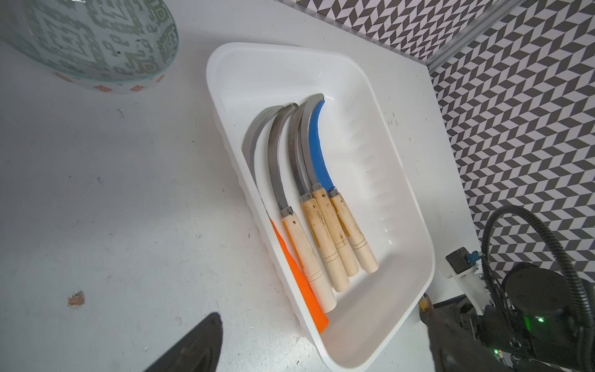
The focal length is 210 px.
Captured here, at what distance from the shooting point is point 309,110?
34.4 cm

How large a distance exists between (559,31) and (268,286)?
0.831 meters

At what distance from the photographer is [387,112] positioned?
50.4cm

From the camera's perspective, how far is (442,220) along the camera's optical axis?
0.533 metres

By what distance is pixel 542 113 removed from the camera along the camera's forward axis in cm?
53.3

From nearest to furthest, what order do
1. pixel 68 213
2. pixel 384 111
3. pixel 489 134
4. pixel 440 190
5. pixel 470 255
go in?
pixel 68 213, pixel 470 255, pixel 384 111, pixel 440 190, pixel 489 134

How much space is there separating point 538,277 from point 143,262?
42.9cm

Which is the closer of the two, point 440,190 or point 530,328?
point 530,328

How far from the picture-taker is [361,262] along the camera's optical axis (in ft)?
1.126

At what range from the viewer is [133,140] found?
21.3cm

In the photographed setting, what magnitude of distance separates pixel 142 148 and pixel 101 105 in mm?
50

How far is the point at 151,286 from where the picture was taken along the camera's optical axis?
197mm

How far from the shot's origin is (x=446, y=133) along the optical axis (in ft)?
2.158

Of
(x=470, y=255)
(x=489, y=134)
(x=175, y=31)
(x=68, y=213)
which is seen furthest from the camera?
(x=489, y=134)

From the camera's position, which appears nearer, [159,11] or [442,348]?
[442,348]

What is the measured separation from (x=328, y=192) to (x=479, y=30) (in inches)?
26.88

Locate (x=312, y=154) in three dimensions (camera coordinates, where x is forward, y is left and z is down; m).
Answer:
(0.331, 0.002, -0.065)

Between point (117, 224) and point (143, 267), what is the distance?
0.145ft

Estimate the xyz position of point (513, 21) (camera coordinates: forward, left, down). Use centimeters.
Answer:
(55.0, -52.2, -44.2)

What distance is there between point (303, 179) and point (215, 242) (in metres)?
0.143

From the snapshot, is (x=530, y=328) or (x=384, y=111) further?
(x=384, y=111)

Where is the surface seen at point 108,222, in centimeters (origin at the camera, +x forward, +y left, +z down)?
(19.0, 19.0, 2.0)

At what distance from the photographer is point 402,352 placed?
353 mm
